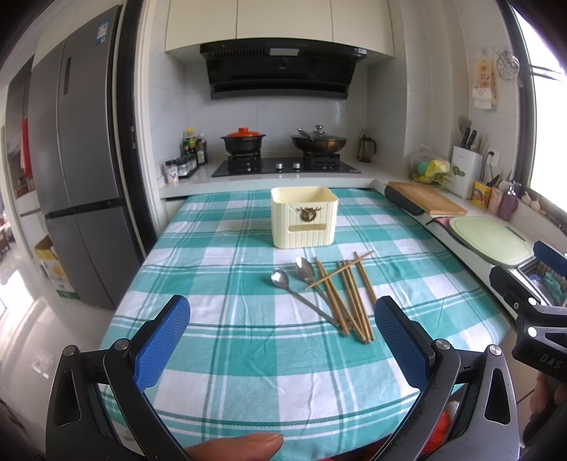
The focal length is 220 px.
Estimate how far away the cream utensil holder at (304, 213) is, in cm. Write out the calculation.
Physical span ≈ 16.1 cm
Opposite edges: (271, 218), (336, 216)
Span in pixels = √((336 − 271)² + (218 − 216)²) = 65 px
Depth = focal length × physical span ÷ span in pixels = 220 × 16.1 ÷ 65 = 54.5 cm
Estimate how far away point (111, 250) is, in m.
0.942
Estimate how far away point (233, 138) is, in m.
1.048
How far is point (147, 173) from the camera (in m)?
0.792
